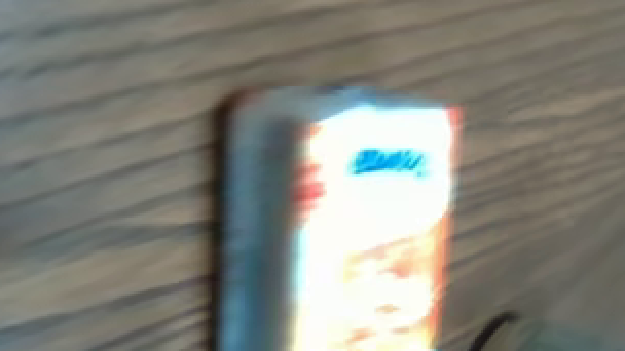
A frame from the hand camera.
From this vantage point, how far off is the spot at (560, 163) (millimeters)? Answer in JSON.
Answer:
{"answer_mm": 261}
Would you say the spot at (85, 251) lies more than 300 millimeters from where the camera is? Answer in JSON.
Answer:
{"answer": false}
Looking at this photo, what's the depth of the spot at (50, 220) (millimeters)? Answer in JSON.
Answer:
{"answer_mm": 114}
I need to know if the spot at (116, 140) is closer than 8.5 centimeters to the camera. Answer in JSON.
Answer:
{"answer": false}
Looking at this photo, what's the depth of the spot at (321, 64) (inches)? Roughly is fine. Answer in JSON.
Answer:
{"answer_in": 6}
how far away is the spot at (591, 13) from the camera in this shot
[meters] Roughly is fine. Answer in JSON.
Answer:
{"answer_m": 0.25}
